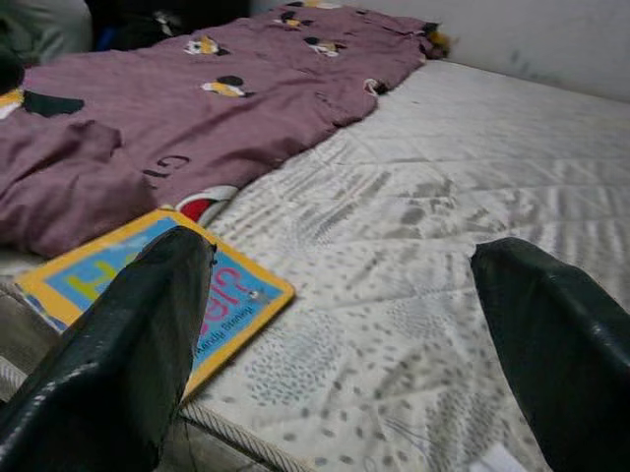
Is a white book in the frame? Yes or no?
No
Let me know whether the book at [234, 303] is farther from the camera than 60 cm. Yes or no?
No
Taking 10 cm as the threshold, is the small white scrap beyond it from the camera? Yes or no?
Yes
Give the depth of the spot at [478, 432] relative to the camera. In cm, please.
30.7
